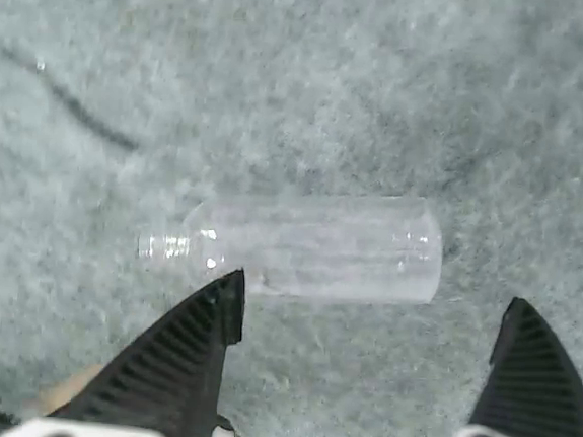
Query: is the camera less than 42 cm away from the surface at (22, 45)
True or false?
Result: True.
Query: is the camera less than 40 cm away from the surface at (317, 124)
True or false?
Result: True.
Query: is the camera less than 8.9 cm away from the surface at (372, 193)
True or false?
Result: False.
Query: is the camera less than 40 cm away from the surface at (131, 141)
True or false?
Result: True.
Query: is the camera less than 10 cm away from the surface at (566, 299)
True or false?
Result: False.
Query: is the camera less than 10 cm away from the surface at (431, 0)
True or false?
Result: False.
